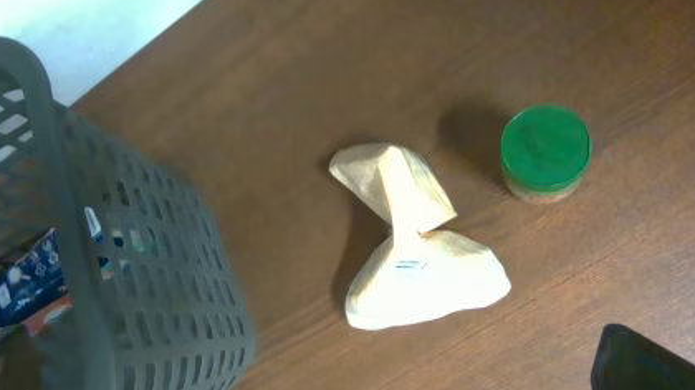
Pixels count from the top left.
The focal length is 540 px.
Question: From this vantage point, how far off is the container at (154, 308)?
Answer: 358 mm.

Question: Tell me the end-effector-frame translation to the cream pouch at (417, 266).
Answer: Right: 78 mm / down: 196 mm / forward: 295 mm.

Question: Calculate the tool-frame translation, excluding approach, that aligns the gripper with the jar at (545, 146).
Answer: Right: 171 mm / down: 93 mm.

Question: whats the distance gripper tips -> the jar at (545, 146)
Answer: 365 mm.

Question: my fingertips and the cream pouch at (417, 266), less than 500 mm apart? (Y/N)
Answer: Y.

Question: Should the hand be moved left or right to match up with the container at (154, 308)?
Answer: Left.

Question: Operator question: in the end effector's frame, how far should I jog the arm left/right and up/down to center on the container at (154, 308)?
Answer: Left: 113 mm / down: 170 mm.

